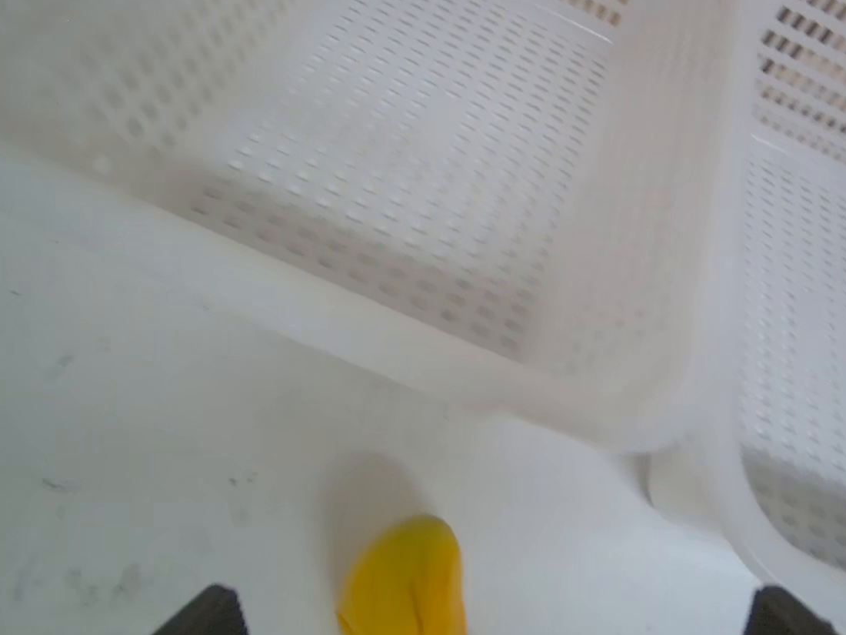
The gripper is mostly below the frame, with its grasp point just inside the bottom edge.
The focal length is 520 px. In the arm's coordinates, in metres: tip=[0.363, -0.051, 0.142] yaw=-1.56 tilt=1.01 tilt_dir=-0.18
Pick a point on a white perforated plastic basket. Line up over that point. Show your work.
White perforated plastic basket: pixel (368, 91)
Spot straight below the gripper: (415, 627)
Error right in the image ~ -0.042 m
Error up in the image ~ 0.254 m
Image right, in the arm's axes = (cos(yaw), sin(yaw)) = (cos(-1.56), sin(-1.56)) = (0.011, -1.000)
Image up, in the arm's axes = (-sin(yaw), cos(yaw)) = (1.000, 0.011)
Move = error right * image right + error up * image up = -0.042 * (0.011, -1.000) + 0.254 * (1.000, 0.011) = (0.254, 0.045) m
Goal = tip + move = (0.363, -0.051) + (0.254, 0.045) = (0.617, -0.006) m
Length of the move = sqrt(0.254**2 + 0.045**2) = 0.258 m
Already lined up (within 0.02 m)? 0.258 >= 0.02, so no
